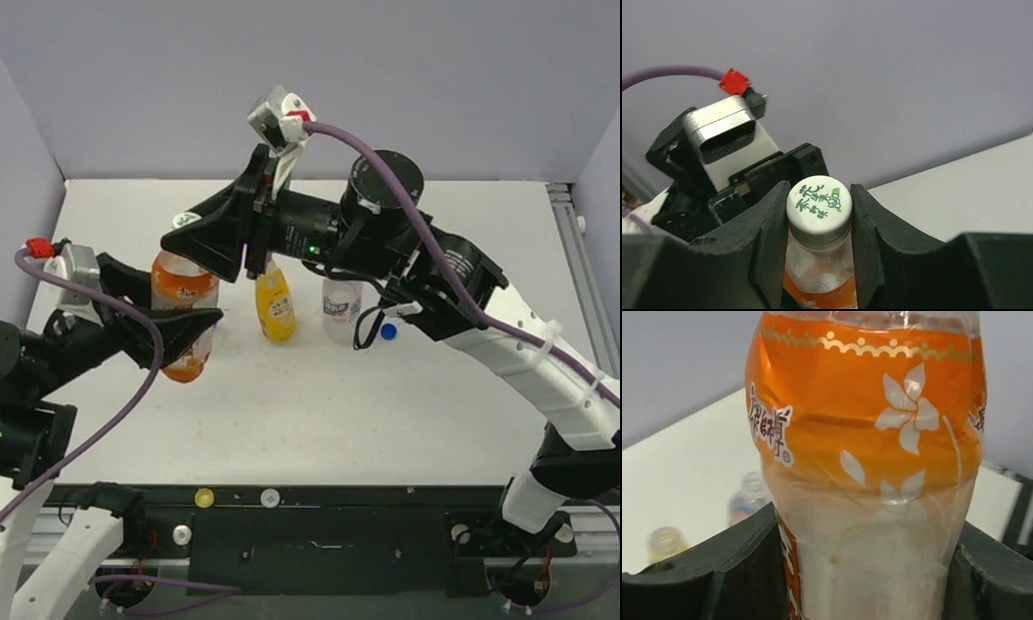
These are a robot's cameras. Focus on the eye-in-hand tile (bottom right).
Depth of the orange bottle seen at (x=867, y=437) from the viewer?
(A) 6 centimetres (B) 11 centimetres (C) 18 centimetres (D) 30 centimetres
(A)
Identify the one closer to the camera: the spot at (x=877, y=348) or the spot at (x=1008, y=338).
(A) the spot at (x=1008, y=338) (B) the spot at (x=877, y=348)
(B)
camera to the spot at (x=900, y=554) distance pls
(A) 12 centimetres (B) 8 centimetres (C) 5 centimetres (D) 18 centimetres
(B)
How far is it from the spot at (x=900, y=554) over to the orange bottle seen at (x=867, y=437)?
(A) 3 centimetres (B) 4 centimetres
(A)
